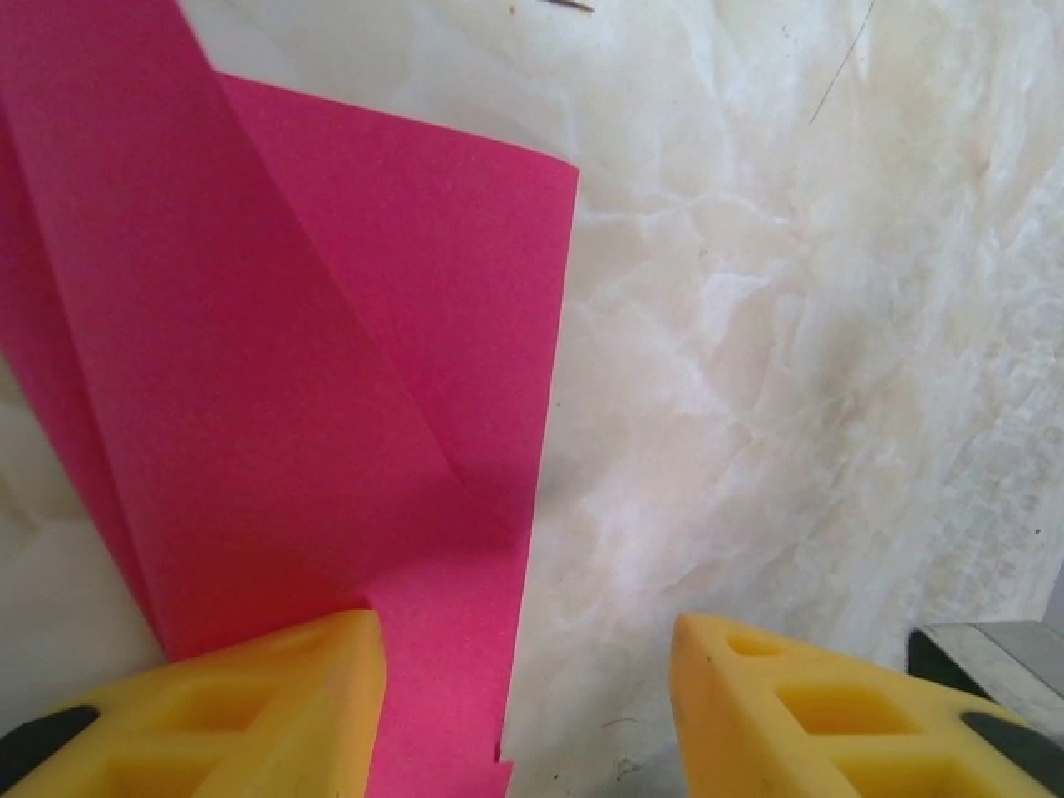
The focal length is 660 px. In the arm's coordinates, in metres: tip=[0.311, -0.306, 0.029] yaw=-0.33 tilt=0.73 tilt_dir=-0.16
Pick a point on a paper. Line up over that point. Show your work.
Paper: at (278, 300)
Spot straight below the gripper: (479, 606)
Offset right in the picture ≈ -0.026 m
Offset up in the picture ≈ 0.050 m
Picture right, in the arm's axes = (cos(yaw), sin(yaw)) = (cos(-0.33), sin(-0.33)) = (0.946, -0.324)
Picture up, in the arm's axes = (-sin(yaw), cos(yaw)) = (0.324, 0.946)
Move = offset right · picture right + offset up · picture up = -0.026 · (0.946, -0.324) + 0.050 · (0.324, 0.946) = (-0.008, 0.056) m
New position = tip + move = (0.311, -0.306) + (-0.008, 0.056) = (0.303, -0.250) m
Length of the move = √((-0.008)² + 0.056²) = 0.057 m
Lined up before the move (within 0.02 m)? 0.057 ≥ 0.02, so no
